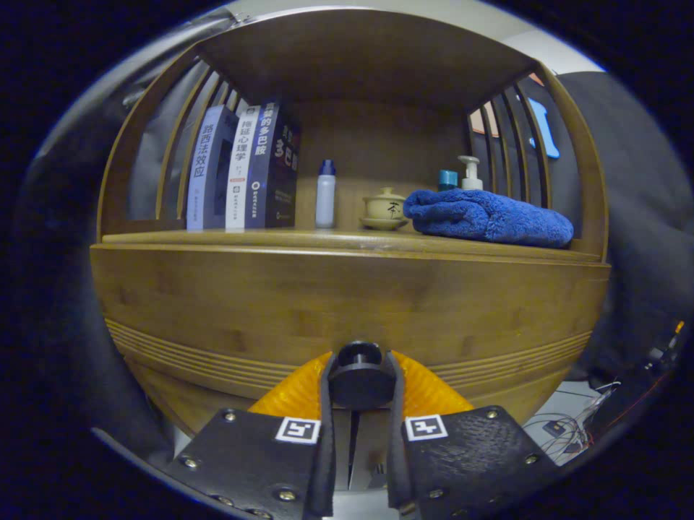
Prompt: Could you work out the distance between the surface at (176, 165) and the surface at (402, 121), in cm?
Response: The distance is about 48 cm.

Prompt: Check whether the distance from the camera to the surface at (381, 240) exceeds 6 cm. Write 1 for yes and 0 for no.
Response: 1

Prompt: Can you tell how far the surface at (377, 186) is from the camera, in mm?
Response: Close to 486 mm.

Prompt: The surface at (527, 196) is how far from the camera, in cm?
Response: 28 cm.

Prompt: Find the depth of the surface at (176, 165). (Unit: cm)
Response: That's 25 cm.

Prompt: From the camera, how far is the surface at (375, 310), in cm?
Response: The surface at (375, 310) sits about 14 cm away.

